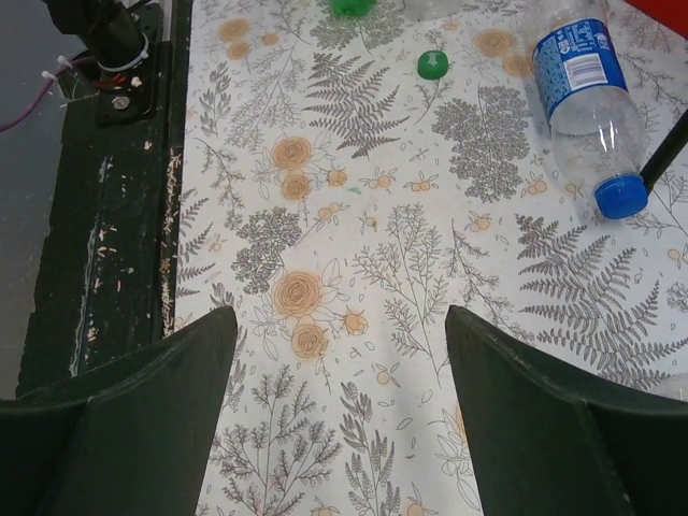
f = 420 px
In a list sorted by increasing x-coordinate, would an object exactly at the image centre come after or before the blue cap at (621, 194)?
Before.
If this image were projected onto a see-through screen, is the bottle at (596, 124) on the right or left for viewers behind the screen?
Left.
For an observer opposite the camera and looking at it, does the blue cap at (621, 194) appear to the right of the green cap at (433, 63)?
No.
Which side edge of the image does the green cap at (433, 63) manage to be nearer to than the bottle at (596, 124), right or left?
Left.
